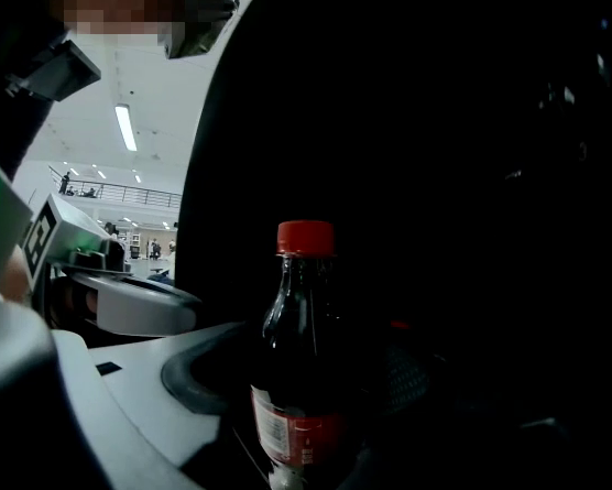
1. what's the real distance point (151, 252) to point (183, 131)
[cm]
about 487.8 centimetres
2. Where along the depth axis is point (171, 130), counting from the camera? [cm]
about 199.5 centimetres
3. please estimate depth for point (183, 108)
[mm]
about 1642 millimetres
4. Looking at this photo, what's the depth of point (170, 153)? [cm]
about 257.1 centimetres
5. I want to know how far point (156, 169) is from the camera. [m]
about 2.777 metres
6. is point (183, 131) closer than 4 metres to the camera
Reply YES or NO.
YES
